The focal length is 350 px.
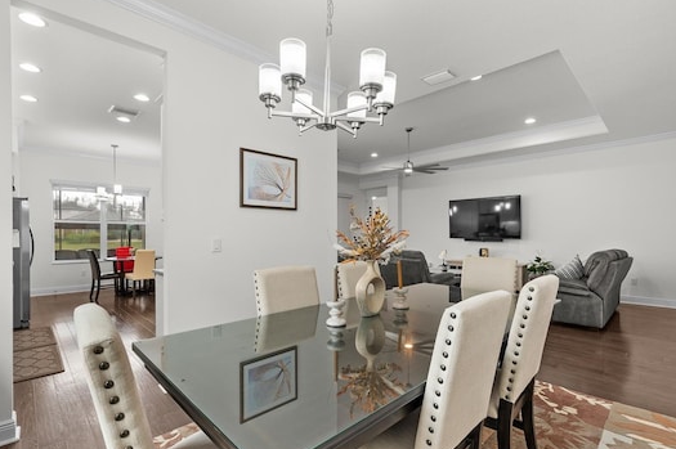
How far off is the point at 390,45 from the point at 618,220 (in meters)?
5.31

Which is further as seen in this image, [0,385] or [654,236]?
[654,236]

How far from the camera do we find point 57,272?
6613 mm

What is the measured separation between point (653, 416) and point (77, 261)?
8580 millimetres

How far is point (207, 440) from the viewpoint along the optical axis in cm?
114

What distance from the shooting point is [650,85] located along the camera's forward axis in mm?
3510

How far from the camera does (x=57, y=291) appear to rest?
259 inches

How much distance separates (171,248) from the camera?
2.41 metres

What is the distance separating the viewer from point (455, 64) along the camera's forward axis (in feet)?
9.91

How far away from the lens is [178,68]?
8.19 feet

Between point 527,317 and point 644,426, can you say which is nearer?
point 527,317

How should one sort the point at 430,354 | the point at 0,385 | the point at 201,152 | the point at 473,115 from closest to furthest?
the point at 430,354 < the point at 0,385 < the point at 201,152 < the point at 473,115

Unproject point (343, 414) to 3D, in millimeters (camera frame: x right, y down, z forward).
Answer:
(14, 494, 880)

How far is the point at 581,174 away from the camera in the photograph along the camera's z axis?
6086 mm

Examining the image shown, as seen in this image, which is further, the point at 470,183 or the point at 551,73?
the point at 470,183

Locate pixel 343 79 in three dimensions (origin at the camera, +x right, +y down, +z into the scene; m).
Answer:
(0.05, -1.37, 3.32)

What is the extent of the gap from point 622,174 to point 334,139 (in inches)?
202

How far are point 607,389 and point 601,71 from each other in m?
2.69

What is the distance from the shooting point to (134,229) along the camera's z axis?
772 cm

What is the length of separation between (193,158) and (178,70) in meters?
0.63

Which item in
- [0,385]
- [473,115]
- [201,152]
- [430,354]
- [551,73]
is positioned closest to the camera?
[430,354]

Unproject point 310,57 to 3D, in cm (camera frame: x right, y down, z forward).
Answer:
(-22, -137, 291)

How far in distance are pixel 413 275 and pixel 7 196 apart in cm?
409
